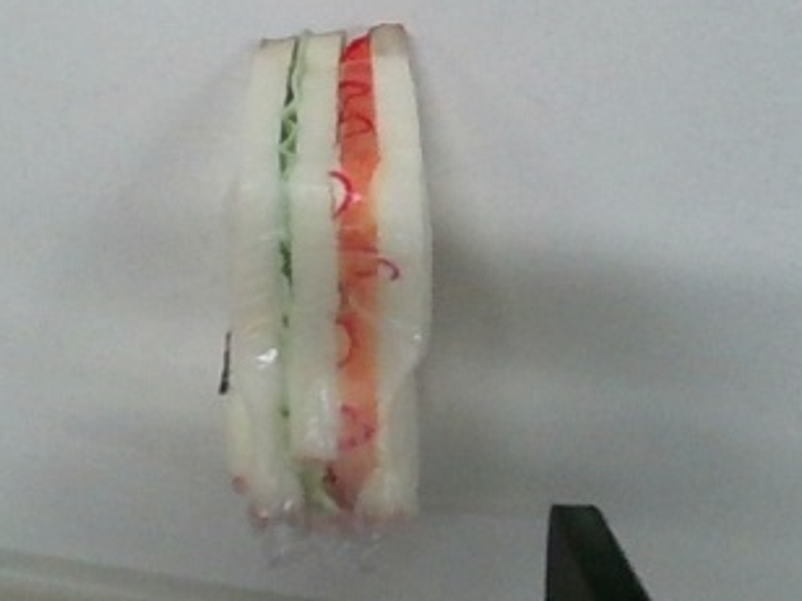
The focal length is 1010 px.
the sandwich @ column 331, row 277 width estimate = 53 mm
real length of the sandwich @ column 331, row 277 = 135 mm
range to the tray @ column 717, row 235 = 317 mm
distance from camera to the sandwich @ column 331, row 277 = 260 mm
